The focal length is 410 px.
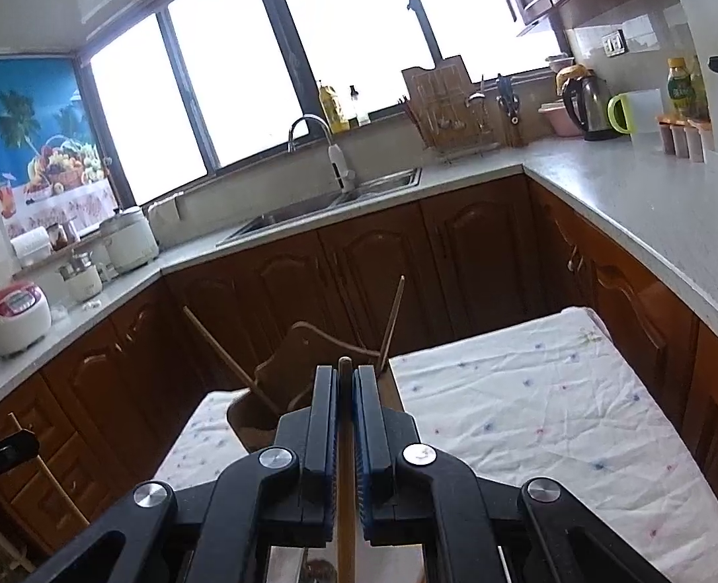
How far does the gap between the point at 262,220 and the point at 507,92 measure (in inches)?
47.00

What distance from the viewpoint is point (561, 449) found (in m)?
0.346

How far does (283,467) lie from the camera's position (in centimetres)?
7.4

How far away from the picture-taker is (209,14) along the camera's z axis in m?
1.727

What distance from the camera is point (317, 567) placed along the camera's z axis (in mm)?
301

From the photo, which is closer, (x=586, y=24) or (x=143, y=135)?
(x=586, y=24)

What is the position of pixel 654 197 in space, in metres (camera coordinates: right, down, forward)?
(0.517, -0.155, 0.557)

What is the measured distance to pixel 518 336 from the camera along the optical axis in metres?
0.543

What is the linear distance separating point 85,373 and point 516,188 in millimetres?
1512

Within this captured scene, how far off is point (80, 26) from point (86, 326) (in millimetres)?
1848

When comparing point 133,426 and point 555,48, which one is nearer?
point 133,426

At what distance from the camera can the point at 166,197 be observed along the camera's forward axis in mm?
2087

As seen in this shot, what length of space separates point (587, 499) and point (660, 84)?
1313 millimetres

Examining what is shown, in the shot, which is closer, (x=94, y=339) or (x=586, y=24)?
(x=94, y=339)

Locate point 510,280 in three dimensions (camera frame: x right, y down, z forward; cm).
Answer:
(51.9, -3.3, 132.8)

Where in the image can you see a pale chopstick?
[346,519]

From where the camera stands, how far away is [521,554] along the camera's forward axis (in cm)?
6.1

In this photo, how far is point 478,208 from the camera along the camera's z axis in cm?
124.4
